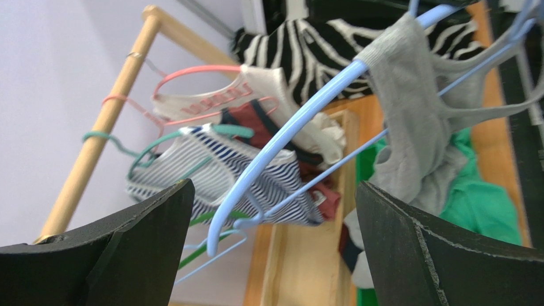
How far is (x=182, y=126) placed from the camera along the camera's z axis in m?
0.734

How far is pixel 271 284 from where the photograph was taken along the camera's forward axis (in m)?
0.771

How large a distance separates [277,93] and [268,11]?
0.264 metres

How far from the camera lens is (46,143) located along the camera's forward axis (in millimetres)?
646

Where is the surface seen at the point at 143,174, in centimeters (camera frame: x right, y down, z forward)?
(-24.1, 4.1, 54.2)

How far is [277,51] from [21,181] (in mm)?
716

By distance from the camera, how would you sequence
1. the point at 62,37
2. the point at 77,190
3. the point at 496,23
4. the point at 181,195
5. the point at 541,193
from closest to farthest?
the point at 181,195 → the point at 77,190 → the point at 541,193 → the point at 496,23 → the point at 62,37

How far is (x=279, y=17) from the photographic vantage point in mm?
276

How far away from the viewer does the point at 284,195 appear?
0.586 m

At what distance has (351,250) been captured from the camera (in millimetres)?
589

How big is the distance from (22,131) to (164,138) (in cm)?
39.9

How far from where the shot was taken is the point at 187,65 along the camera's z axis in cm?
90.2

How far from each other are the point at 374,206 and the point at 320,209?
1.907ft

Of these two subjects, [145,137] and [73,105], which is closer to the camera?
[73,105]

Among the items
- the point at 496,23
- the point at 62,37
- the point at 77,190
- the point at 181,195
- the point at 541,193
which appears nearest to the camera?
the point at 181,195

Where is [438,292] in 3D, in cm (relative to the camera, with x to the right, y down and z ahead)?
(4.4, 3.7, 7.4)

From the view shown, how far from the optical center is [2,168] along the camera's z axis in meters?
0.592

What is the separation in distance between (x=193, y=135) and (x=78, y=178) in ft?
0.614

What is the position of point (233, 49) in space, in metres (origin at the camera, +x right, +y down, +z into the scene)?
(-0.137, -0.367, 1.021)

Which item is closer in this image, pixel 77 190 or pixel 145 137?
pixel 77 190

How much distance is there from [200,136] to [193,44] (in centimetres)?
28.9

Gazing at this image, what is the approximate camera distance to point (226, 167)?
0.495 m

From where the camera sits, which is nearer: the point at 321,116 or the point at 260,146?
the point at 260,146
